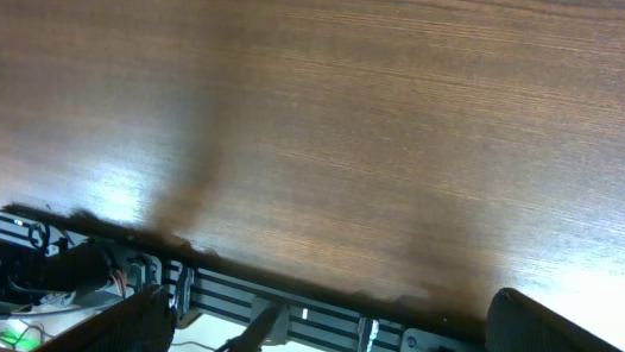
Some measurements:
- depth at the surface at (262, 198): 45.6 centimeters
- closer to viewer the surface at (193, 266) vs the surface at (416, 148): the surface at (416, 148)
- closest to lens, the surface at (329, 126) or the surface at (17, 30): the surface at (329, 126)
- the surface at (252, 83) depth (from camera): 43.5 centimeters
- 3D dist the surface at (262, 198) to the surface at (252, 83): 13.1 centimeters
- direct distance the surface at (329, 126)–the surface at (183, 87): 18.7 centimeters
